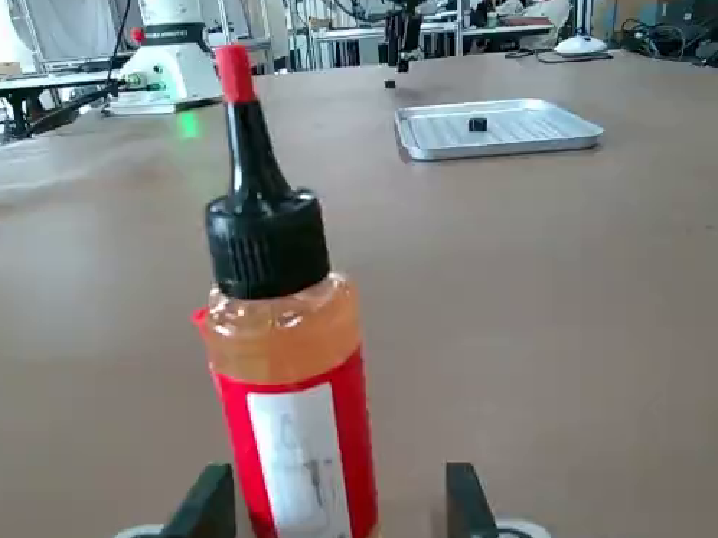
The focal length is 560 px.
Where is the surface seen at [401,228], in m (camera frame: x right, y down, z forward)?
(0.029, -0.027, 0.384)

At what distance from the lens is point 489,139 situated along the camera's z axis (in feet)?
1.948

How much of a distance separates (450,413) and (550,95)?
2.556ft

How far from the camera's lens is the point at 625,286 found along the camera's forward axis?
0.277 meters

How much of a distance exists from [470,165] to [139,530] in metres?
0.430

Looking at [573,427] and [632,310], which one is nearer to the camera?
[573,427]

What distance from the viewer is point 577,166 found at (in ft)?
1.589

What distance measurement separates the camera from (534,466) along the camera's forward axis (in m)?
0.174

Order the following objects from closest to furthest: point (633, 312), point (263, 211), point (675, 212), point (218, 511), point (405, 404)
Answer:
point (263, 211) → point (218, 511) → point (405, 404) → point (633, 312) → point (675, 212)

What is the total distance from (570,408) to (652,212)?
225mm

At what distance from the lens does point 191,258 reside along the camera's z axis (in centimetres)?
36.8

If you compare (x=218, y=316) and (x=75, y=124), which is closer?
(x=218, y=316)

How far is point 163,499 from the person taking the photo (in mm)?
177

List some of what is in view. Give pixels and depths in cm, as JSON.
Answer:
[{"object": "oil bottle", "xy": [293, 427], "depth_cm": 10.9}]

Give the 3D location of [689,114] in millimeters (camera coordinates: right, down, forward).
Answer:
(389, -182, 647)

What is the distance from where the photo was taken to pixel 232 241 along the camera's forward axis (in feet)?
0.328

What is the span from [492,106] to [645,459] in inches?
25.59

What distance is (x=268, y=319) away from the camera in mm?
103
